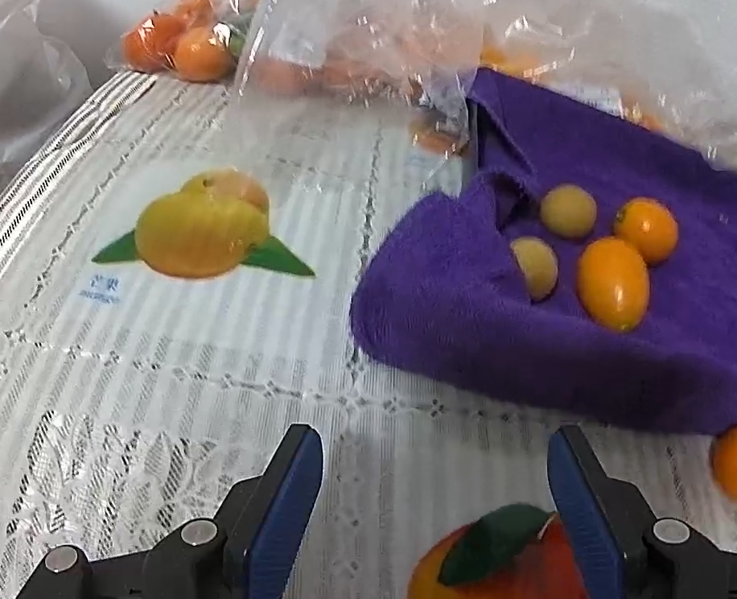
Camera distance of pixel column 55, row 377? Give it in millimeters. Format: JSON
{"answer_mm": 139}
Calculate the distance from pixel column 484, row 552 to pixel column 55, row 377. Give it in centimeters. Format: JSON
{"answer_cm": 14.5}
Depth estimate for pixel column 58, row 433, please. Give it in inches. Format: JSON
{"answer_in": 5.0}
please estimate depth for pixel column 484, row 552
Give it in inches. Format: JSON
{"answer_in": 5.0}
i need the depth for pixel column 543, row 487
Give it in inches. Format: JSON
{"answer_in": 5.7}
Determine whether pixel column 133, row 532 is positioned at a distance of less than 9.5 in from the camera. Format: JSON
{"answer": true}
